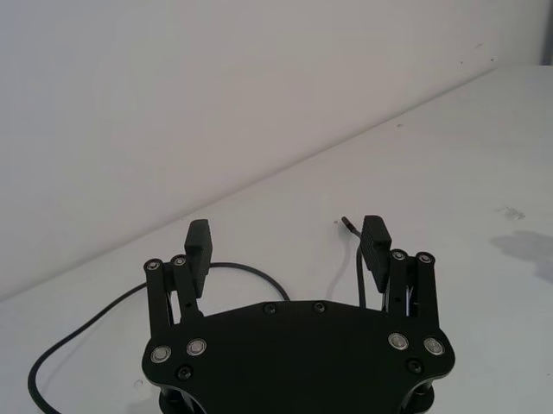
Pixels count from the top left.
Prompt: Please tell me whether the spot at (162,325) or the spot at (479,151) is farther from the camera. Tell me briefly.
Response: The spot at (479,151), it's more distant.

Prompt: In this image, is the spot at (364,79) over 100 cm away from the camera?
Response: Nope.

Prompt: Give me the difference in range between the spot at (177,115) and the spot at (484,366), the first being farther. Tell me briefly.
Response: Estimated 16.3 cm.

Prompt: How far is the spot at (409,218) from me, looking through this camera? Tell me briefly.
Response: 40.0 cm or so.

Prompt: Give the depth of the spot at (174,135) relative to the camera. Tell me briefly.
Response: About 41.9 cm.

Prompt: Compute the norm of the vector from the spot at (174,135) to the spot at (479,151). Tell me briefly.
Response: The distance is about 42.4 cm.

